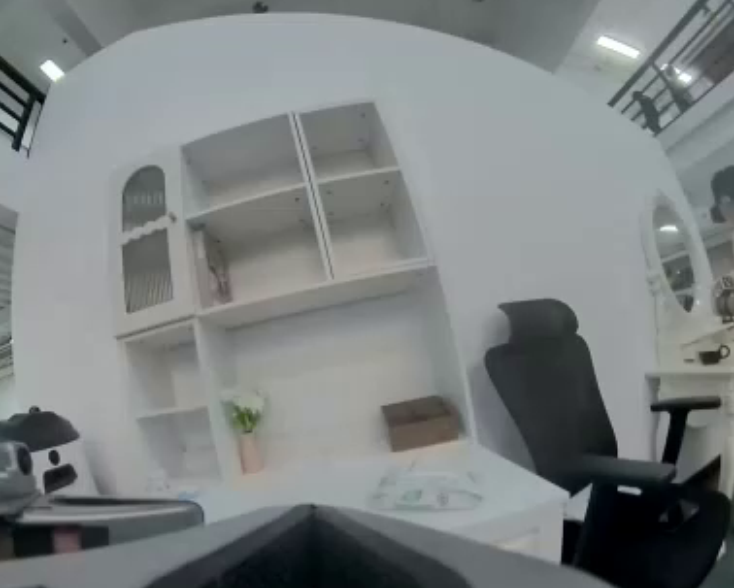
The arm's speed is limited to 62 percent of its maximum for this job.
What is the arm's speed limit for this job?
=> 62 percent of maximum
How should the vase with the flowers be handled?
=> Gently, keeping it upright
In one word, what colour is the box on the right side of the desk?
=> Brown
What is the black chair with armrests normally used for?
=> It is normally used for sitting on, such as when working at a desk.
In the actual world, point column 276, row 175 is how far from point column 548, row 517? Give it in inches. Digits only.
=> 50.4
